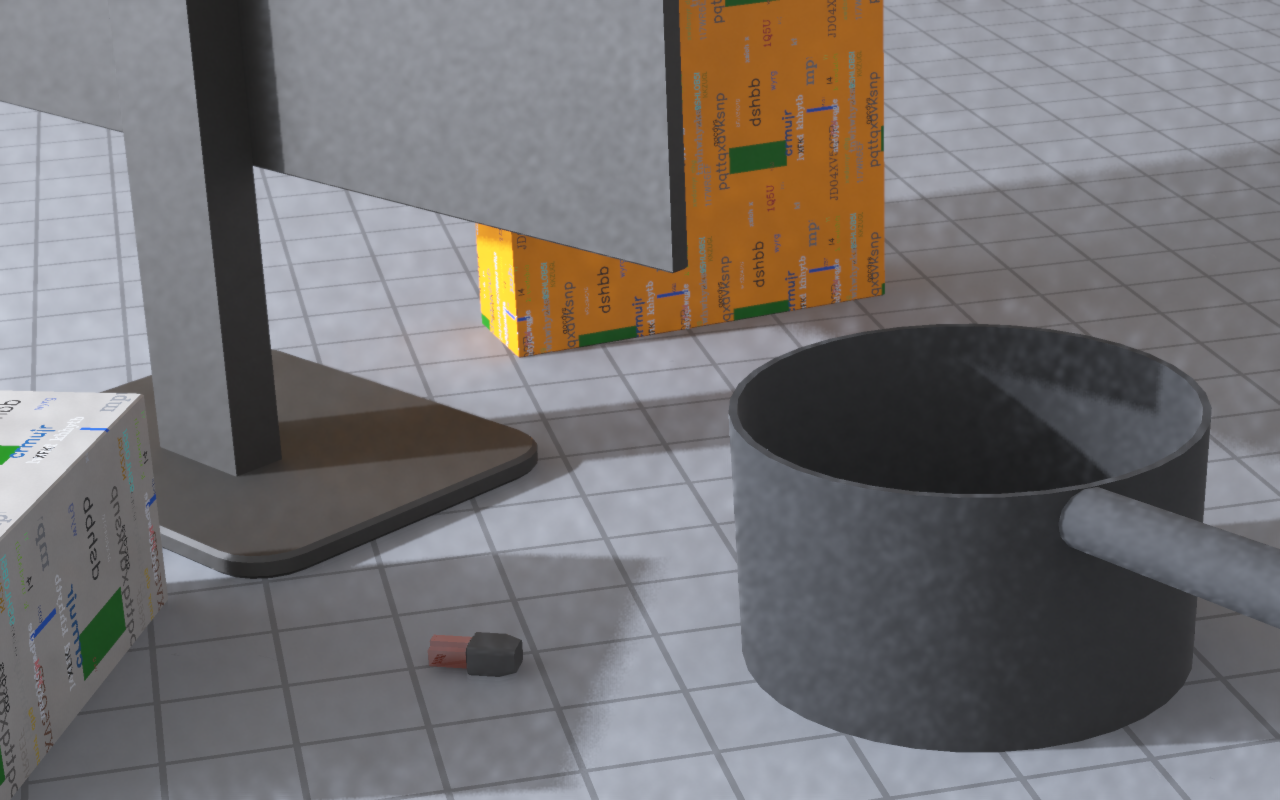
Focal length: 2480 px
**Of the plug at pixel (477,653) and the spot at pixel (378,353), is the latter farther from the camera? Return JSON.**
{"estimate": true}

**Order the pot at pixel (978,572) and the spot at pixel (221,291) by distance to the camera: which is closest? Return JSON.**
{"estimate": "pot at pixel (978,572)"}

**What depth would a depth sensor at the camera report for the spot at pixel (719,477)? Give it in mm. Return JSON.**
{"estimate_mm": 1071}

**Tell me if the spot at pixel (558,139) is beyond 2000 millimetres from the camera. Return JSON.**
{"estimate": false}

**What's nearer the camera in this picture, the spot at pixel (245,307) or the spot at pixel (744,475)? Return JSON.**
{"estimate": "spot at pixel (744,475)"}

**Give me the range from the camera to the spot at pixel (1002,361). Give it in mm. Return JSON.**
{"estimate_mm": 959}

